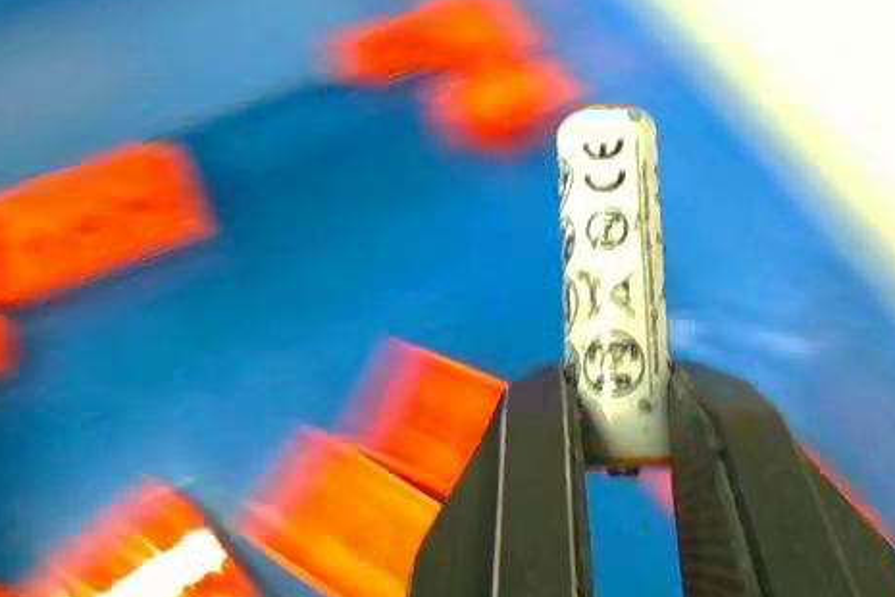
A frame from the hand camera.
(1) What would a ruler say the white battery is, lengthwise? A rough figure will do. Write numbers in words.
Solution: Forty-nine millimetres.
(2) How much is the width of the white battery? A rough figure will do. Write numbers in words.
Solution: Thirteen millimetres.
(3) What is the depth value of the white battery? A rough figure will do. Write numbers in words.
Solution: Ninety-nine millimetres.
